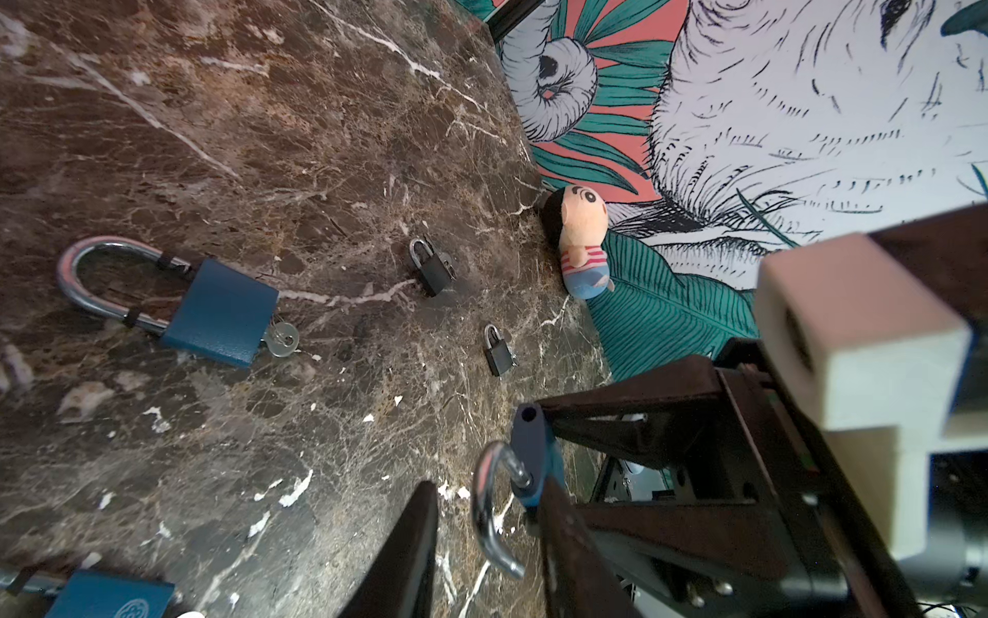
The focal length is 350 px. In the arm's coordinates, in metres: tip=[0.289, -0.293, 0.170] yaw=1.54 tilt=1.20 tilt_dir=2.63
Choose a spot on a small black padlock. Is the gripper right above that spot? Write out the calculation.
Small black padlock: pixel (499, 355)
Where the gripper would land: (248, 501)
Error right in the image ≈ 0.203 m
Error up in the image ≈ 0.128 m
Image right, in the arm's axes = (cos(yaw), sin(yaw)) = (cos(1.54), sin(1.54)) = (0.031, 1.000)
Image up, in the arm's axes = (-sin(yaw), cos(yaw)) = (-1.000, 0.031)
Move = error right × image right + error up × image up = 0.203 × (0.031, 1.000) + 0.128 × (-1.000, 0.031) = (-0.122, 0.207) m
New position = tip + move = (0.289, -0.293) + (-0.122, 0.207) = (0.167, -0.086) m
Length of the move = √((-0.122)² + 0.207²) = 0.240 m
Lined up (within 0.02 m)? 0.240 ≥ 0.02, so no
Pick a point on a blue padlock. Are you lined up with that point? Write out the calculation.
Blue padlock: pixel (221, 325)
Where the gripper would land: (248, 501)
Error right in the image ≈ -0.041 m
Error up in the image ≈ 0.074 m
Image right, in the arm's axes = (cos(yaw), sin(yaw)) = (cos(1.54), sin(1.54)) = (0.031, 1.000)
Image up, in the arm's axes = (-sin(yaw), cos(yaw)) = (-1.000, 0.031)
Move = error right × image right + error up × image up = -0.041 × (0.031, 1.000) + 0.074 × (-1.000, 0.031) = (-0.075, -0.039) m
New position = tip + move = (0.289, -0.293) + (-0.075, -0.039) = (0.214, -0.332) m
Length of the move = √((-0.075)² + (-0.039)²) = 0.085 m
Lined up (within 0.02 m)? 0.085 ≥ 0.02, so no
